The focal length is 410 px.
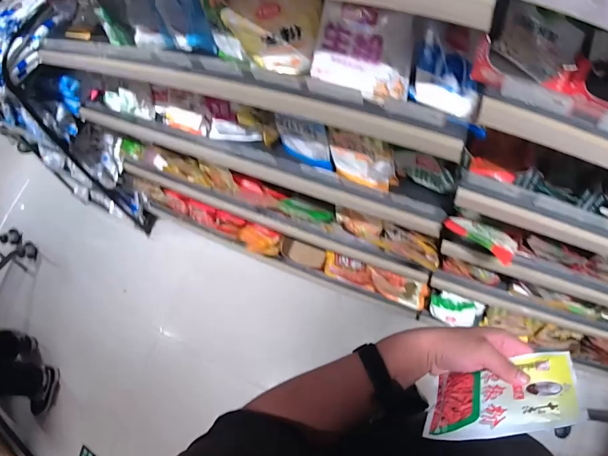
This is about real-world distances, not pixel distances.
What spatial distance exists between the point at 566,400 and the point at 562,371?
46mm

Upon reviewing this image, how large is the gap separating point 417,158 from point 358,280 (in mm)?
710

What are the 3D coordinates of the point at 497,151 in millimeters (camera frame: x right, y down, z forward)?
(323, -130, 625)

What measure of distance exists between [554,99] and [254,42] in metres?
0.46

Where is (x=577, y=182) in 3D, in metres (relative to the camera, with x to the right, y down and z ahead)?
(0.454, -0.076, 0.571)

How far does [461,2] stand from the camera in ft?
1.10

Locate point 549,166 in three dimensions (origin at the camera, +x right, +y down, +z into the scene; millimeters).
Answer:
(407, -104, 589)

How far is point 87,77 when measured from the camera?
116.7cm

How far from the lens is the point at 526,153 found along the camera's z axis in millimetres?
602

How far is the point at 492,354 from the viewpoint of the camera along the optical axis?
359mm

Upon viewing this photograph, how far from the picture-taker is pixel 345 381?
0.41 metres

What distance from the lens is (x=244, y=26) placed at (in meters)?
0.58

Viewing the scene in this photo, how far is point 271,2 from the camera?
54.7cm

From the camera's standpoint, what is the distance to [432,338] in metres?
0.40

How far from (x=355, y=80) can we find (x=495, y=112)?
0.23 meters

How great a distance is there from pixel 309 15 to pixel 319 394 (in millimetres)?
531

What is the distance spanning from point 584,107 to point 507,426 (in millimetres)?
390

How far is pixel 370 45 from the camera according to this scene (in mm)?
552
